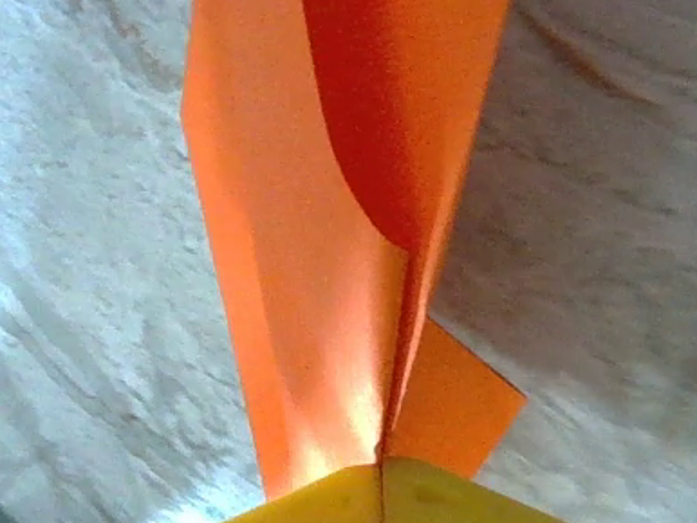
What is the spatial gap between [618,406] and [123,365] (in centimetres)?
13.1

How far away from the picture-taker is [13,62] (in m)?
0.188

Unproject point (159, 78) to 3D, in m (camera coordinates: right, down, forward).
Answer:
(-0.041, -0.040, 0.153)

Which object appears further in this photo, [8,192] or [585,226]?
[8,192]

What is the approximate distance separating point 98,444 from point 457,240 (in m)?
0.141

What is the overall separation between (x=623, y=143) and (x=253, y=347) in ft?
0.285

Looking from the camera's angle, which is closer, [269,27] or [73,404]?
[269,27]

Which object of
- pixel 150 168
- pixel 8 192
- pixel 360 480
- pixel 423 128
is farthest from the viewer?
pixel 8 192

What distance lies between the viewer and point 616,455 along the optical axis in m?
0.108

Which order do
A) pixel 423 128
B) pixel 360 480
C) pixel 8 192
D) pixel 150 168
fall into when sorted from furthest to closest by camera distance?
pixel 8 192 > pixel 150 168 > pixel 423 128 > pixel 360 480

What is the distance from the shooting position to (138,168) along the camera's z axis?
0.166 metres

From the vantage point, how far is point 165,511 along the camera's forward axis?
0.639 ft

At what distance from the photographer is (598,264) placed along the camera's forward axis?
102mm

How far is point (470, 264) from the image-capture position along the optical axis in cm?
11.6

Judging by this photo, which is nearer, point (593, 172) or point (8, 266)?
point (593, 172)

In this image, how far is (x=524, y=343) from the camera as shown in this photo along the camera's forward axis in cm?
11.3

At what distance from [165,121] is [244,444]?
0.076 meters

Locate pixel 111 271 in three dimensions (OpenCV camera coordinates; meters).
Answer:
(-0.061, 0.002, 0.183)

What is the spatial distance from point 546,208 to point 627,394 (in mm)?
30

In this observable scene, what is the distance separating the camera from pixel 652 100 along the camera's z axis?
92mm

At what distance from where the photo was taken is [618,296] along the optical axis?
0.102m

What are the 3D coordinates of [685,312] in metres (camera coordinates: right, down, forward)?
(0.047, 0.007, 0.096)

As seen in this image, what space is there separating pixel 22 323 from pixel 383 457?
0.166 m
